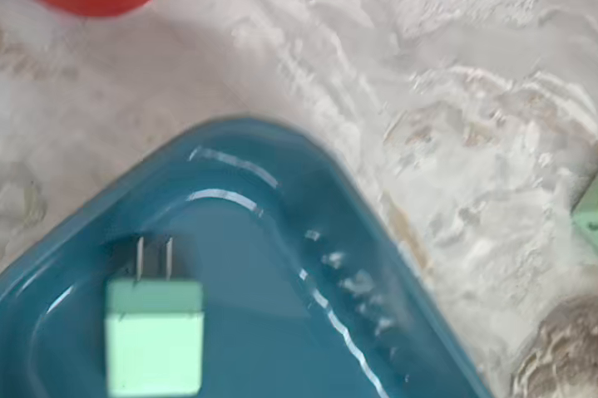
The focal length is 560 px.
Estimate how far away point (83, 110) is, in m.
0.25
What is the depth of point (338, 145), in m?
0.29
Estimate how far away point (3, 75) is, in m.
0.25
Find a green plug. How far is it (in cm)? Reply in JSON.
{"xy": [151, 337], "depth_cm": 23.2}
